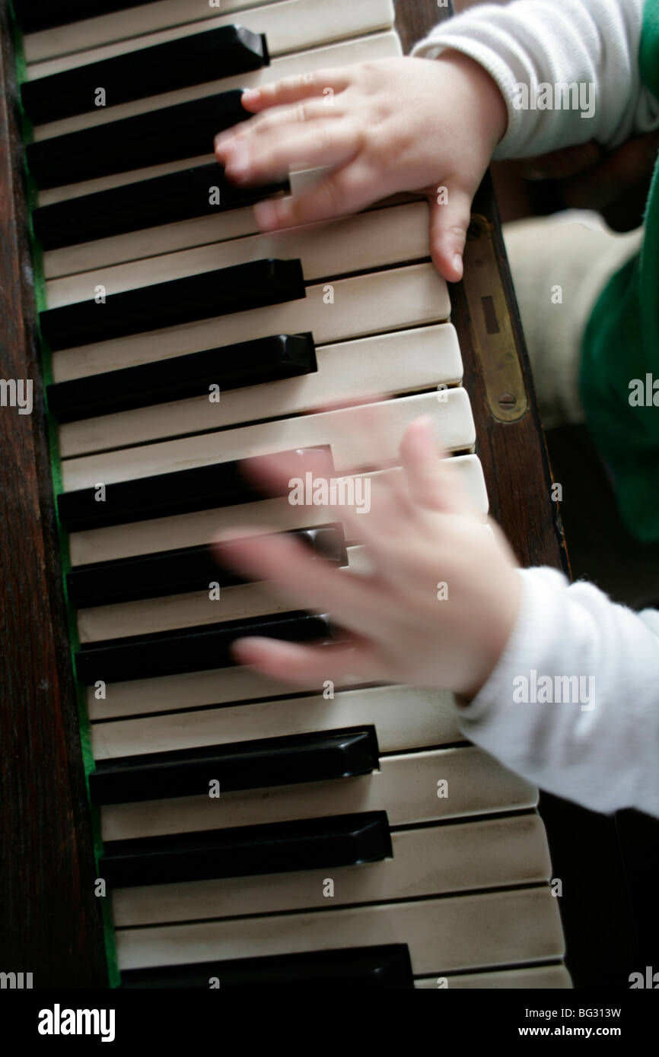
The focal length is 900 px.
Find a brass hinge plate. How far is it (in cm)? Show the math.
Position in the image: (493, 325)
Endpoints: (472, 216), (510, 420)
Size in the image = √((510 − 472)² + (420 − 216)²) = 208 px
True size ≈ 7.2 cm
Depth = focal length × true size ÷ size in the image = 900 × 7.2 ÷ 208 = 31.2 cm
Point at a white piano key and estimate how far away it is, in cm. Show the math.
Position in the image: (370, 925)
Endpoints: (116, 944), (558, 925)
Size in the image = √((558 − 116)² + (944 − 925)²) = 442 px
True size ≈ 14.5 cm
Depth = focal length × true size ÷ size in the image = 900 × 14.5 ÷ 442 = 29.5 cm
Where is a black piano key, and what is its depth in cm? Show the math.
Position in the image: (287, 970)
Endpoints: (122, 979), (409, 966)
Size in the image = √((409 − 122)² + (979 − 966)²) = 287 px
True size ≈ 9.4 cm
Depth = focal length × true size ÷ size in the image = 900 × 9.4 ÷ 287 = 29.5 cm
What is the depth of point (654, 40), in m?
0.34
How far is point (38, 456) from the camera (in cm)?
31.2
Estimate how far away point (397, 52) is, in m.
0.31
